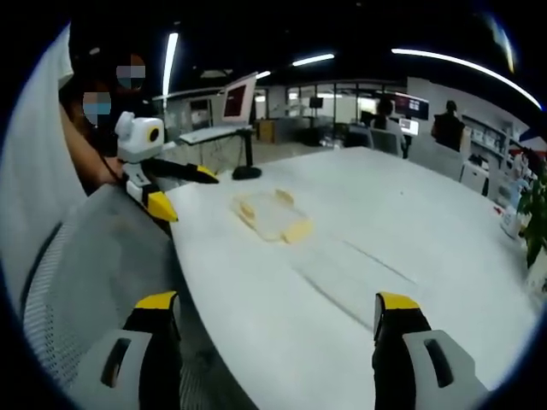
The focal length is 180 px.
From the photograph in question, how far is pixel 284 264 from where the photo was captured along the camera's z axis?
267 millimetres

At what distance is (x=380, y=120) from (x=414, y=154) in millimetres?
837

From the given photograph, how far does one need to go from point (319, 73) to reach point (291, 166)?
5743 millimetres

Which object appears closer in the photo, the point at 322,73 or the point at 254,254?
the point at 254,254

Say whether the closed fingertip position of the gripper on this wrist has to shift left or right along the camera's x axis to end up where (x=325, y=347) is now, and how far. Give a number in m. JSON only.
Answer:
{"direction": "right", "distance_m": 0.043}

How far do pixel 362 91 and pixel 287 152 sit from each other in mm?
3263

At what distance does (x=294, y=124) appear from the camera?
4.798m

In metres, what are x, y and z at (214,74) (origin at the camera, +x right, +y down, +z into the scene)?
(-1.849, -4.025, 4.053)

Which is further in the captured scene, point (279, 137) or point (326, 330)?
point (279, 137)

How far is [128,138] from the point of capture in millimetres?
189

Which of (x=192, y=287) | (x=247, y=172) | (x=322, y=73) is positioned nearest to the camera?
(x=192, y=287)

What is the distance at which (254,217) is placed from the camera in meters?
0.347

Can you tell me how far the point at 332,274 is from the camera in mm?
244

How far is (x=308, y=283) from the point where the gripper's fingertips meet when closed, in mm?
121

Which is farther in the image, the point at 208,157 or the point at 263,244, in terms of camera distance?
the point at 208,157

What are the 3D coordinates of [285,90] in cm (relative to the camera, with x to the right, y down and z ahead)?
(32.4, -401.1, 511.1)

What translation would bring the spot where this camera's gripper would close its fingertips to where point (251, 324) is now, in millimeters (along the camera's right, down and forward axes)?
(-40, 80, 55)

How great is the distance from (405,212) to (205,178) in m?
0.465

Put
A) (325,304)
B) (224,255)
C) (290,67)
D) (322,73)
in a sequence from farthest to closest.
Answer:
1. (322,73)
2. (290,67)
3. (224,255)
4. (325,304)

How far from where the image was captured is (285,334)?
0.170 m

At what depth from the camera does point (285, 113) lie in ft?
17.005

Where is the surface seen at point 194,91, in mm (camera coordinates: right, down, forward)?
(-2559, -3696, 4365)

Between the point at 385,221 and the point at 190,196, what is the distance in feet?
1.705

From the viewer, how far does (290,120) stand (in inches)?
185.44

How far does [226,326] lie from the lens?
0.177 metres

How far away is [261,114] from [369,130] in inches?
172.18

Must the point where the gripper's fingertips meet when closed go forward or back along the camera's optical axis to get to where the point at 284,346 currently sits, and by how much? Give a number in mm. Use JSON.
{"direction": "forward", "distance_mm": 29}
